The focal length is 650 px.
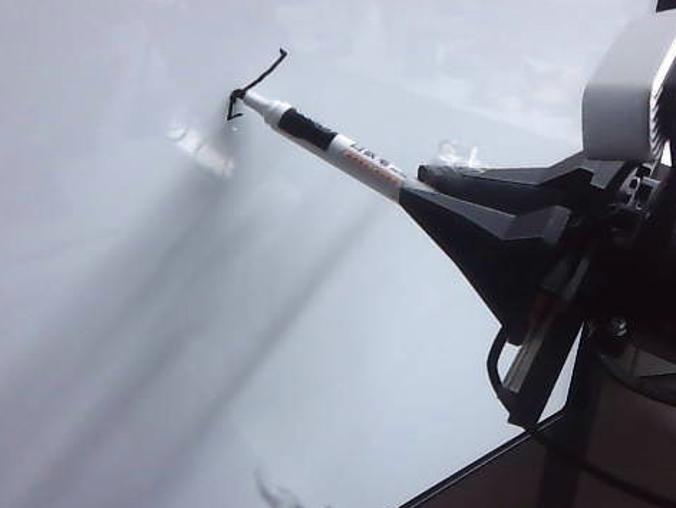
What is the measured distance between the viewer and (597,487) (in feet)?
4.820

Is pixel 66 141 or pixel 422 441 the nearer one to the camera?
pixel 66 141

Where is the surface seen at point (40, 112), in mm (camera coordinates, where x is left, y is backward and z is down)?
(128, -293, -61)

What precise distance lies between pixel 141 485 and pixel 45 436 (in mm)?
79

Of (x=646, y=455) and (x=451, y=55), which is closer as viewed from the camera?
(x=451, y=55)

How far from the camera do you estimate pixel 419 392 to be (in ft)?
1.774

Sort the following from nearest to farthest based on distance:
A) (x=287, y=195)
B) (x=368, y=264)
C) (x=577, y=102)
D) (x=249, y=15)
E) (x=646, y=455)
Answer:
(x=249, y=15) → (x=287, y=195) → (x=368, y=264) → (x=577, y=102) → (x=646, y=455)

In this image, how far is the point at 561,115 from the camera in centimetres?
48.9

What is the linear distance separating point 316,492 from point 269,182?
0.905 feet

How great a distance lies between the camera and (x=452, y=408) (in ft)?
1.900

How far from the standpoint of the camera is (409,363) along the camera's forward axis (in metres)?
0.516

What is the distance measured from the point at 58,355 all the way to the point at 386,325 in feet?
0.739

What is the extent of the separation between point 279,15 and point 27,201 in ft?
0.490

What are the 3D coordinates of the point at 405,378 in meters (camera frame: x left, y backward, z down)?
(-0.055, -0.521, 0.101)

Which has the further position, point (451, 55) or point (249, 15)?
point (451, 55)

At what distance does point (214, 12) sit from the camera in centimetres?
31.6

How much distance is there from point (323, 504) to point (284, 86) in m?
0.346

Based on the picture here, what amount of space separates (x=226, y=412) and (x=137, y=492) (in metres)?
0.073

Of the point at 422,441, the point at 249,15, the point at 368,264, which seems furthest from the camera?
the point at 422,441

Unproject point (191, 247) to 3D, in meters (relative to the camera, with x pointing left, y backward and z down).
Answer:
(0.080, -0.363, -0.003)

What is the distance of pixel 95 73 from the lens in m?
0.298

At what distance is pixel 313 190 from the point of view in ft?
1.285

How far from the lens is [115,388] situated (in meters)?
0.376
